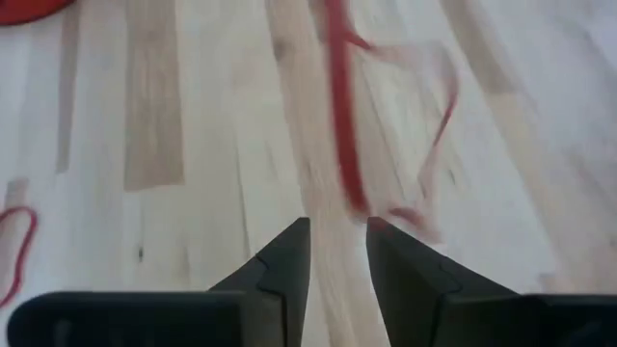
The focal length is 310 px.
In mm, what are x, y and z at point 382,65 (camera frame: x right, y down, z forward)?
(66, -101, 287)

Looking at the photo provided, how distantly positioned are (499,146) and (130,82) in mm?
321

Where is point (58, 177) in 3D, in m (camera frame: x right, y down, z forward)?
(-0.196, 0.002, 0.243)

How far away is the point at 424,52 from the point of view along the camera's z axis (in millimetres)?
293

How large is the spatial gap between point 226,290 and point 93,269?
213 mm

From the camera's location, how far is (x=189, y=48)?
29.0 centimetres

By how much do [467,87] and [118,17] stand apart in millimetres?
336

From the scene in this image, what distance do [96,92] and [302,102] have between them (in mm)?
179

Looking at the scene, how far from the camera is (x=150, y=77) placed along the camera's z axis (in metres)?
0.278

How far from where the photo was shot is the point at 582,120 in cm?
26.9

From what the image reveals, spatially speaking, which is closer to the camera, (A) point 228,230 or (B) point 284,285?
(B) point 284,285

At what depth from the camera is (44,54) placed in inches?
11.23

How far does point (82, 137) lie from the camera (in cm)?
25.6

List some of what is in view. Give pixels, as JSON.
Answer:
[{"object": "red band", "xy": [344, 145]}]

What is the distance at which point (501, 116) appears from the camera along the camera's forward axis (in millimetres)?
270

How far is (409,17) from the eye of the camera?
1.011 ft

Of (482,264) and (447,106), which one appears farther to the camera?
(447,106)
